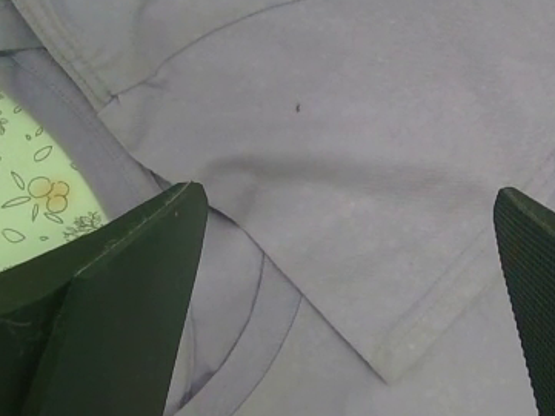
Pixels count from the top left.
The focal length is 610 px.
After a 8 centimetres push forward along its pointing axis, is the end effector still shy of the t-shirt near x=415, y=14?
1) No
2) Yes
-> 2
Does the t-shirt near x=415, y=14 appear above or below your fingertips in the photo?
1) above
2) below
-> 1
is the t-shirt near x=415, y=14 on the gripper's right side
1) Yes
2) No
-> 1
